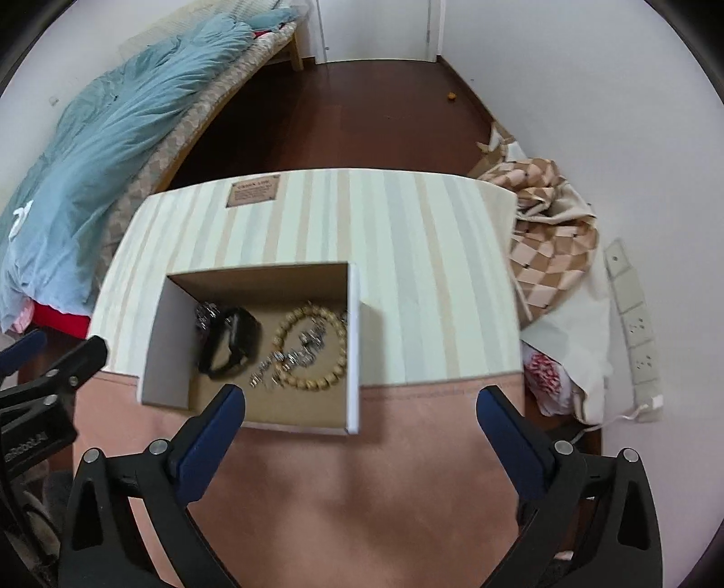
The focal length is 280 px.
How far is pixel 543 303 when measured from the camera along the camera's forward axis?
52.5 cm

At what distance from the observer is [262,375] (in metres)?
0.243

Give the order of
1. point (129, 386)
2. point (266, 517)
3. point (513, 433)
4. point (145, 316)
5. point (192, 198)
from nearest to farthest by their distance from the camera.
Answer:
point (513, 433)
point (266, 517)
point (129, 386)
point (145, 316)
point (192, 198)

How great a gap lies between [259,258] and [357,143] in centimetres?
99.4

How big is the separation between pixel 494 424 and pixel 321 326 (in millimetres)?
189

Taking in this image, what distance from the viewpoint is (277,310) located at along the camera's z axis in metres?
0.264

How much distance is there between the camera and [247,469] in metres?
0.210

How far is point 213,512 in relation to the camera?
191mm

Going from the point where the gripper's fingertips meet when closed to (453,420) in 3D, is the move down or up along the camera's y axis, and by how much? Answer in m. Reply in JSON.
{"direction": "down", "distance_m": 0.061}

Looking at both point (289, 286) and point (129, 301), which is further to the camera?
point (129, 301)

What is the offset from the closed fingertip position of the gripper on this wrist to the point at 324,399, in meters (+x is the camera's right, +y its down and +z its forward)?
(-0.032, 0.043, 0.103)

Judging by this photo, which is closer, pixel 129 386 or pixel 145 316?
pixel 129 386

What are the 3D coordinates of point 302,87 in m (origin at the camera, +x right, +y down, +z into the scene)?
(-0.365, -1.411, 1.344)

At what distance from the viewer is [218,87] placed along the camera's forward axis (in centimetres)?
59.8

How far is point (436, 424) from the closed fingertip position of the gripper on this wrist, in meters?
0.129

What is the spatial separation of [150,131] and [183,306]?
0.492m

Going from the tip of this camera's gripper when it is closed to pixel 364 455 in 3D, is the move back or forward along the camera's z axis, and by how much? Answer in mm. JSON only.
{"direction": "forward", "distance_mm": 85}

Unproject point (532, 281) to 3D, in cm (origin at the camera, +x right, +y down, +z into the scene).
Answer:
(38.9, -6.0, 54.3)

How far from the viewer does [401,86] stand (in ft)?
4.194

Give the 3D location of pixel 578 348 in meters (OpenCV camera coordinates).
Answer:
(0.469, 0.087, 0.462)

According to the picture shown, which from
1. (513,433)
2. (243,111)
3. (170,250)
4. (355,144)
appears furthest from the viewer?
(243,111)

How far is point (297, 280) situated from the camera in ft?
0.739

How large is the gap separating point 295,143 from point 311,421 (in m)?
1.211

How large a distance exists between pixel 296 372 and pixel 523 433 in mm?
203

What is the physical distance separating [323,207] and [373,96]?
139.9cm

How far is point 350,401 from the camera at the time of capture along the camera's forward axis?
0.165 metres

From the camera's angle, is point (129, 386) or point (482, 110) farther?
point (482, 110)
